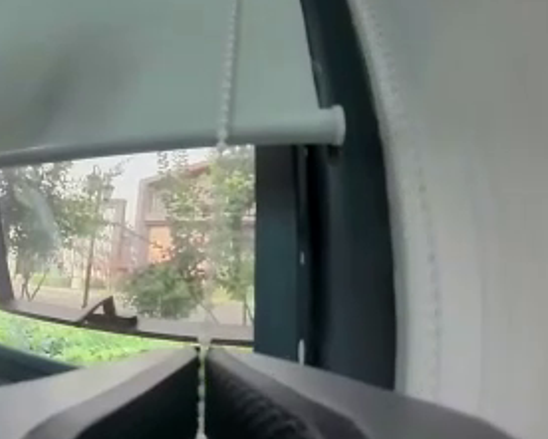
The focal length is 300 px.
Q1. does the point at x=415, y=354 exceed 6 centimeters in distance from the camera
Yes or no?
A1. yes

